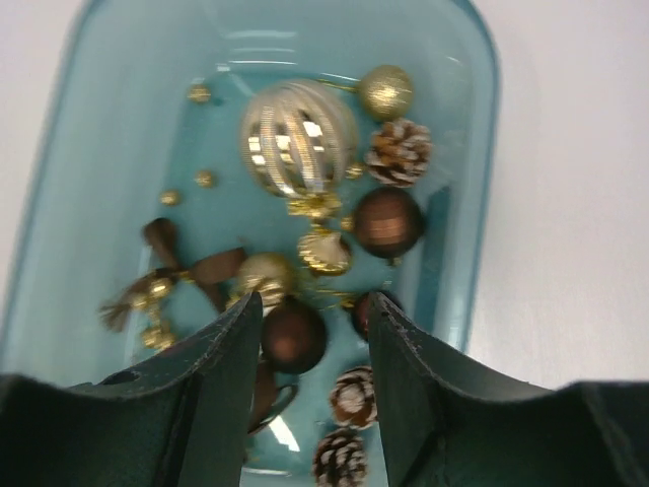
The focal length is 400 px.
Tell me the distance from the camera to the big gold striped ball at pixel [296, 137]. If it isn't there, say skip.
0.243 m
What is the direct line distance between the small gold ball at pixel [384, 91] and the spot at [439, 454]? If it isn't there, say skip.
0.254 m
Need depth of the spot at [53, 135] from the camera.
0.229 m
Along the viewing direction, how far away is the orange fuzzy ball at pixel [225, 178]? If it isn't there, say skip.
skip
